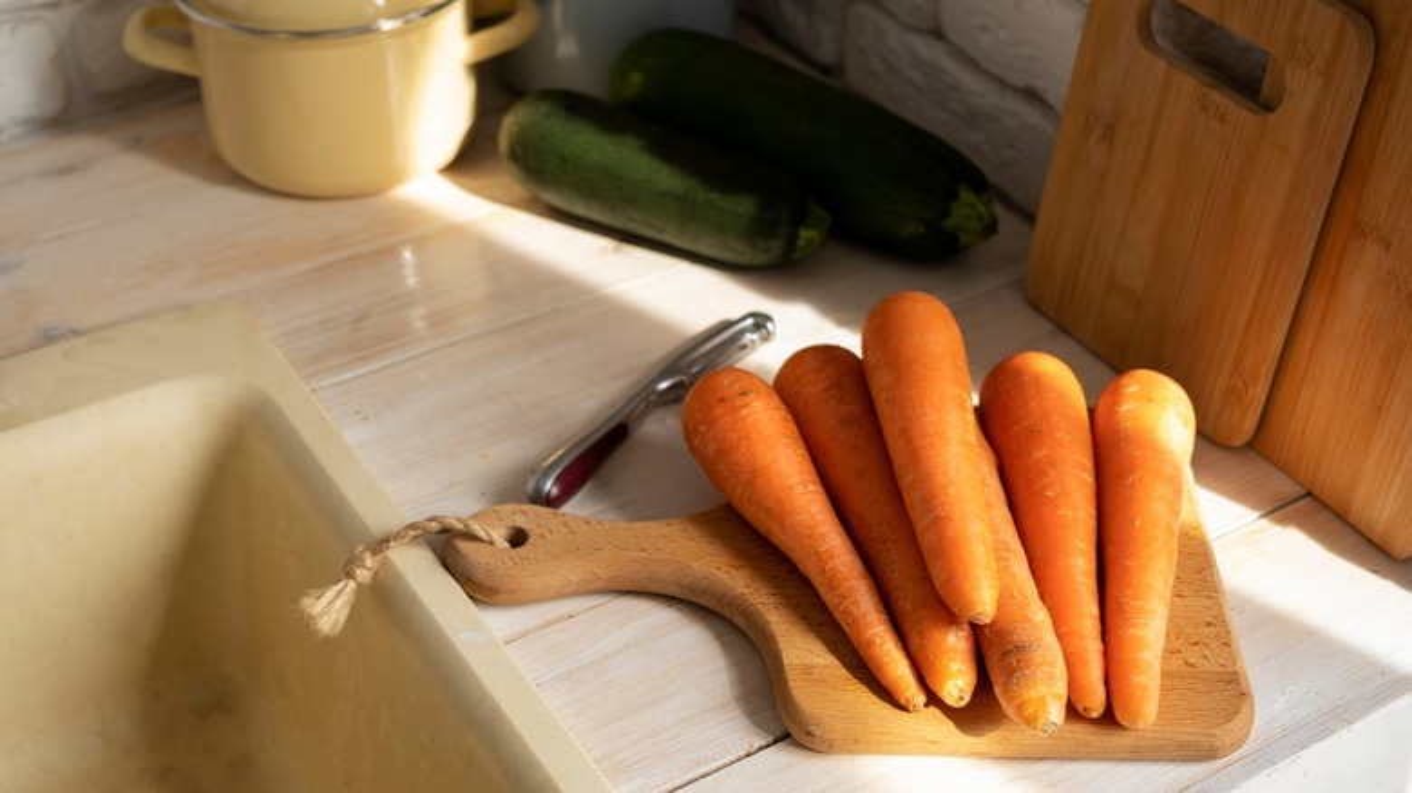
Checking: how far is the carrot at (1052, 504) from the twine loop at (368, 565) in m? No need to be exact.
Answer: 0.3
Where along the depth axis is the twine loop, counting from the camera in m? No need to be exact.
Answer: 1.1
